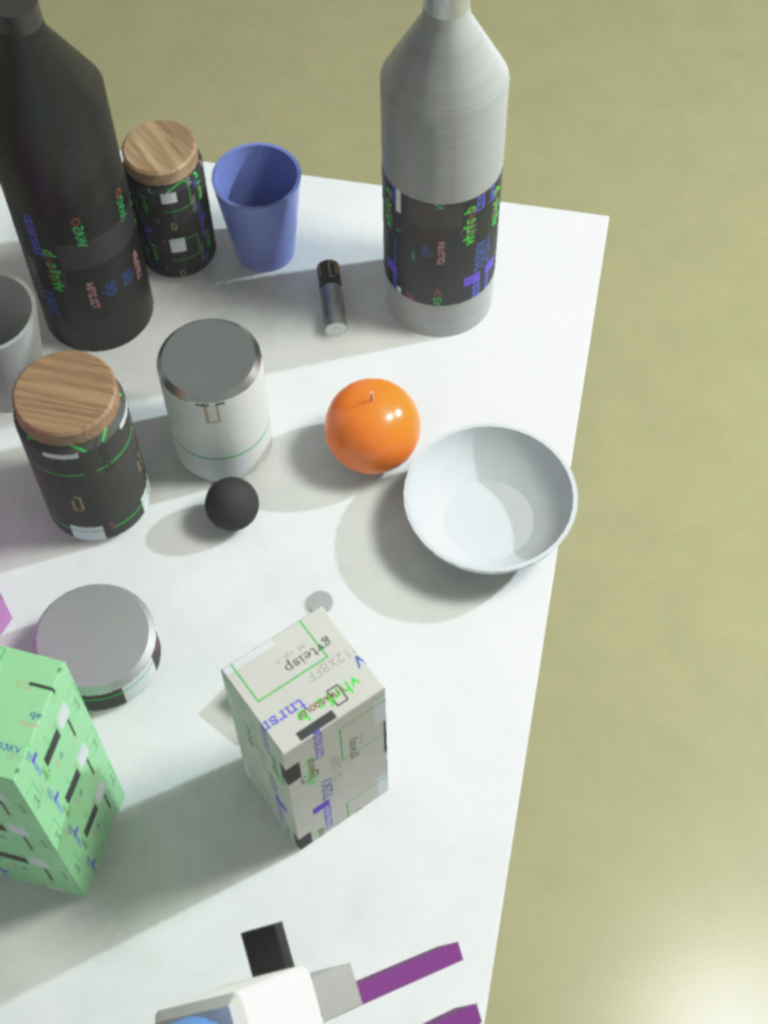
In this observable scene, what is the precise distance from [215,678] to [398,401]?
0.24 meters

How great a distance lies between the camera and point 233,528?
1.11m

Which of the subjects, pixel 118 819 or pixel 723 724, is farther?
pixel 723 724

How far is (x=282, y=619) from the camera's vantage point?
1.09 m

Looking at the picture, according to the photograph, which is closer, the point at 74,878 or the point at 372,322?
the point at 74,878

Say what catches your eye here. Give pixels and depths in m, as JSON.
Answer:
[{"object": "bowl", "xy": [490, 498], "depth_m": 1.137}, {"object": "box", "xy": [310, 726], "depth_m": 0.870}]

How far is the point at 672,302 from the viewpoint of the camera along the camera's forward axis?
199.4cm

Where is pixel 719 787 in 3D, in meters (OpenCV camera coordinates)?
(0.362, 0.297, 1.656)

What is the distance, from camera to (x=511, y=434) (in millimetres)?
1130

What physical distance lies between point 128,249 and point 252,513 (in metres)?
0.22

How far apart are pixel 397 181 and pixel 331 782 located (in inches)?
16.81

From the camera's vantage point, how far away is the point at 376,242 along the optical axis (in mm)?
1270

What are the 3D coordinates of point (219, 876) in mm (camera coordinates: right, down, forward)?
(-107, 237, 998)

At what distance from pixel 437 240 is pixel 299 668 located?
0.38m

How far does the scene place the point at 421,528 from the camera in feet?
3.62

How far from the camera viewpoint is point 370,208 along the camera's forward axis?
128.9 centimetres

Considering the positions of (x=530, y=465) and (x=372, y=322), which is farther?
(x=372, y=322)

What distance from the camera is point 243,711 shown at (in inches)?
35.40
